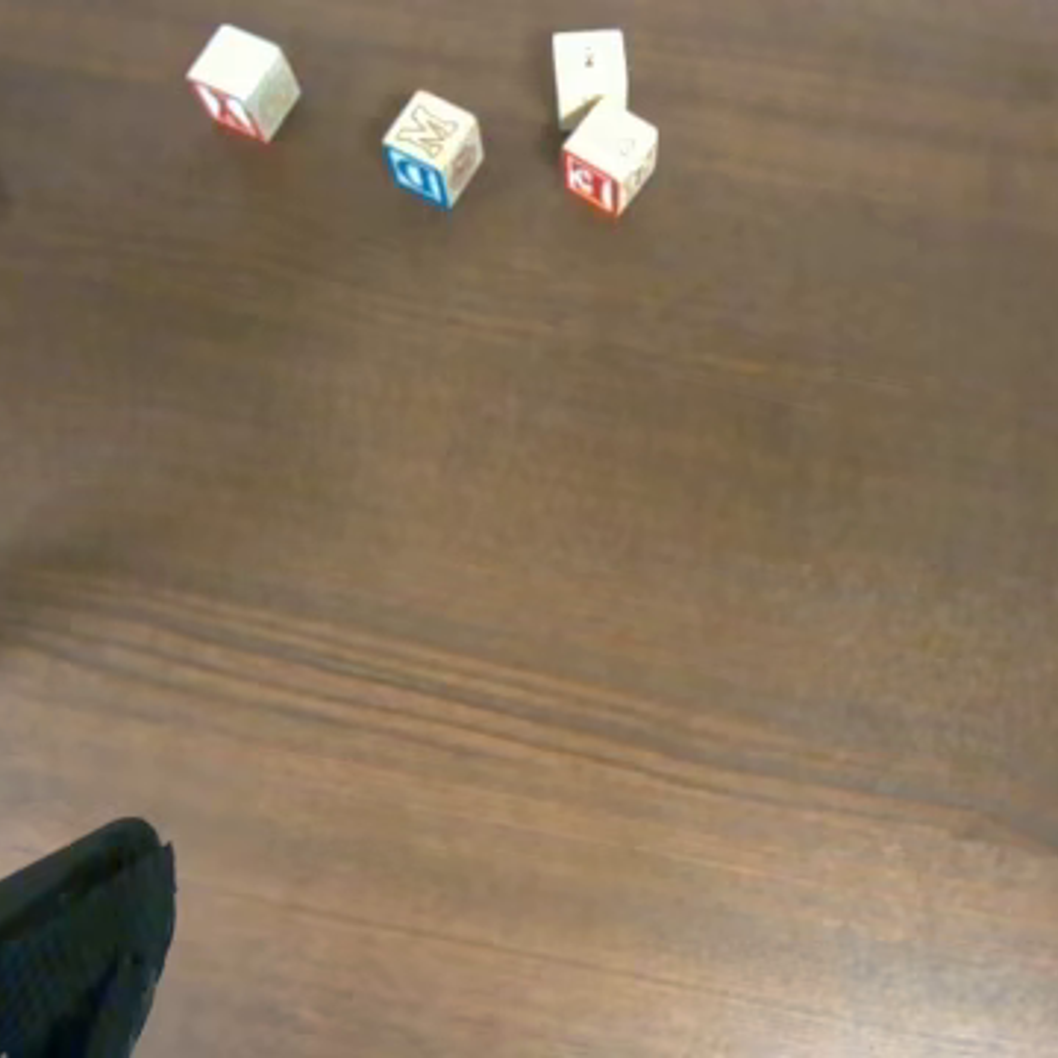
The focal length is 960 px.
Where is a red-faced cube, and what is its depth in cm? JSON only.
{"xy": [612, 151], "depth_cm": 40.7}
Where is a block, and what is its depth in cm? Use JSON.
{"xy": [239, 74], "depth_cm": 41.2}
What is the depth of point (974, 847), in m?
0.369
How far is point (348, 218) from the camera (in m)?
0.430
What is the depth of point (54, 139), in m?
0.435
